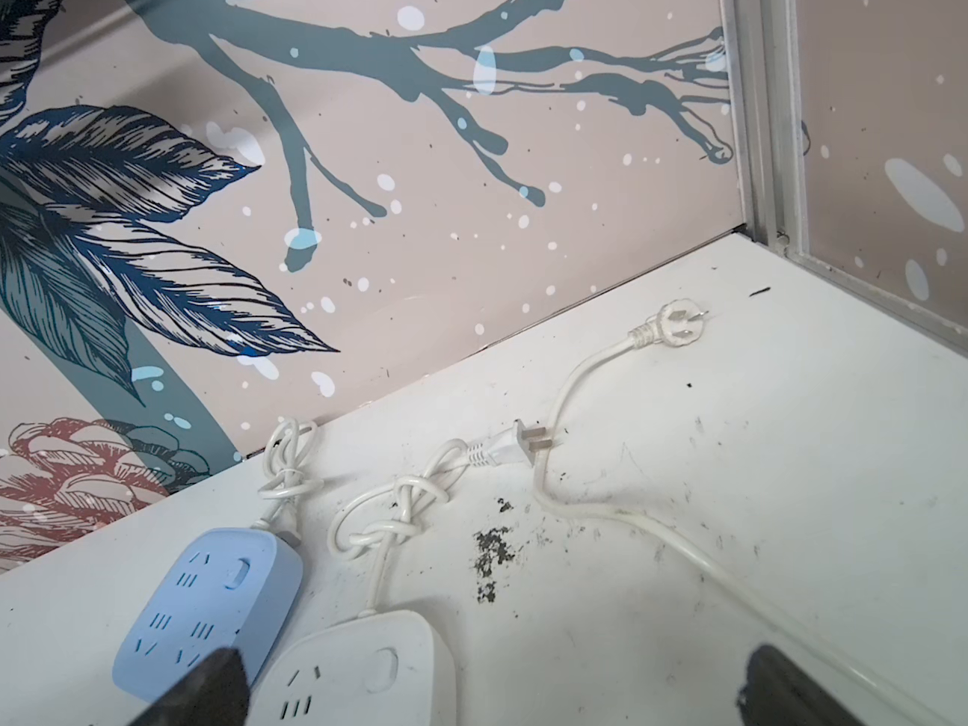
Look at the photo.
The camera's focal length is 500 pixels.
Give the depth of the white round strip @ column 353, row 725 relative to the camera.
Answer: 21.8 centimetres
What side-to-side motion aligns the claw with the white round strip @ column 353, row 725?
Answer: left by 5.9 centimetres
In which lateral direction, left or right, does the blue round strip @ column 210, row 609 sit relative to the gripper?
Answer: left
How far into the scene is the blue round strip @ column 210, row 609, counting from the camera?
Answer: 29.9 centimetres
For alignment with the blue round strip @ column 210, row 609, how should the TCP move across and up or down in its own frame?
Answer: left by 16.7 centimetres, down by 16.0 centimetres
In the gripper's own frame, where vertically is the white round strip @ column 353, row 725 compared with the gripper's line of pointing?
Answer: down by 13.5 centimetres
